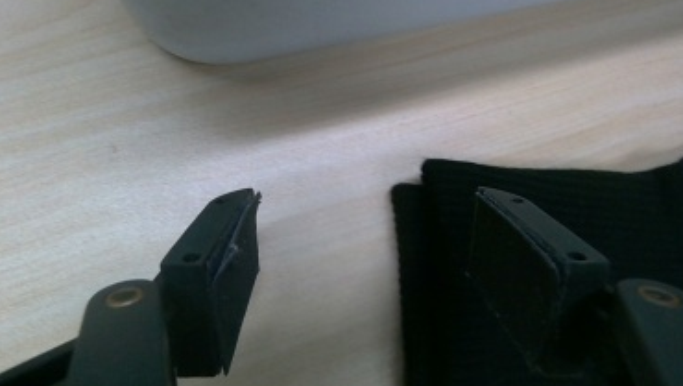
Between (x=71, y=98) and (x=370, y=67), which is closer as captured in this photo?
(x=71, y=98)

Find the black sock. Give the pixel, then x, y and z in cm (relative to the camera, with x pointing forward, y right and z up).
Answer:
[637, 211], at (15.7, 11.4, -0.7)

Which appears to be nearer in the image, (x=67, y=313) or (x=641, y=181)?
(x=67, y=313)

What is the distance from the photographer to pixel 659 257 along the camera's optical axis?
15.0 cm

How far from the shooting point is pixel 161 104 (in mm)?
128

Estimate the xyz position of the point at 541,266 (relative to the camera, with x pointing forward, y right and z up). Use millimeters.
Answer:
(73, 36, -13)

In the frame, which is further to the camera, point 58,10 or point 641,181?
point 641,181

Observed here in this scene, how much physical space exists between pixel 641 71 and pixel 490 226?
139mm

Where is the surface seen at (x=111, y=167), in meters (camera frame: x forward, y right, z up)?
(0.121, -0.071, 0.008)

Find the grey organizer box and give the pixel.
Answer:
(351, 6)

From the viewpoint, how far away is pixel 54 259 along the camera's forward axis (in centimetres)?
11.2

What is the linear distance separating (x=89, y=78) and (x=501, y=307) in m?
0.135

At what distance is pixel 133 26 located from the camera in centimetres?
13.0

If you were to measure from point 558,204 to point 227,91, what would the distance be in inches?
4.72

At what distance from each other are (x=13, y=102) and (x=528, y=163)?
0.574 feet

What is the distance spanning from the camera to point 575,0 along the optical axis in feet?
0.568

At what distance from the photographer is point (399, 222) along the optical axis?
13.6cm

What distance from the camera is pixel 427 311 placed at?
0.427 ft

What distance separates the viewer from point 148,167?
0.123m
